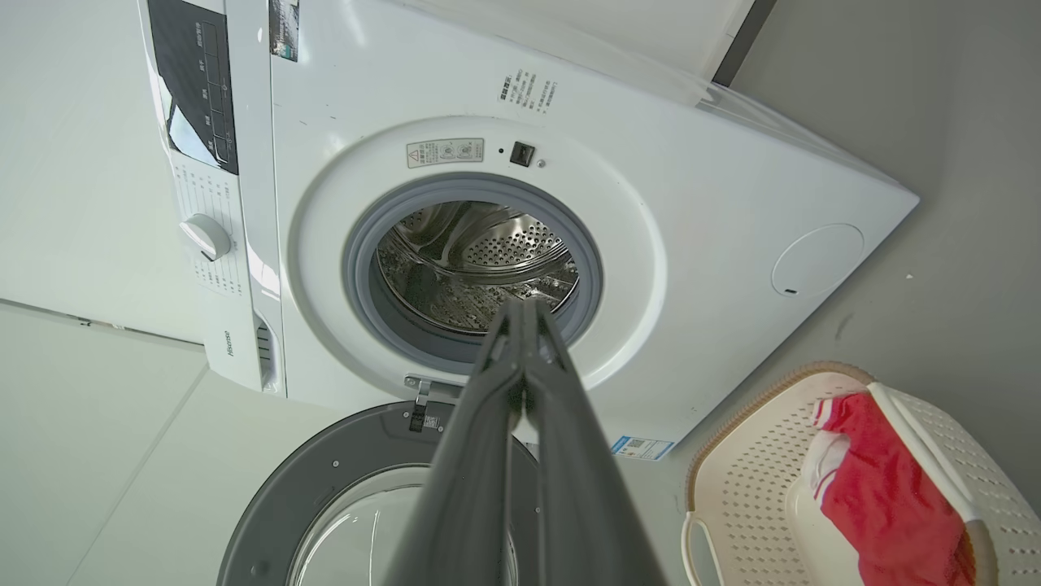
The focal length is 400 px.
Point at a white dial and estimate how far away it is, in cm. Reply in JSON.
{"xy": [207, 237], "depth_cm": 46.3}
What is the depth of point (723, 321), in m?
0.555
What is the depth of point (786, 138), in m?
0.399
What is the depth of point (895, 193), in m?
0.435
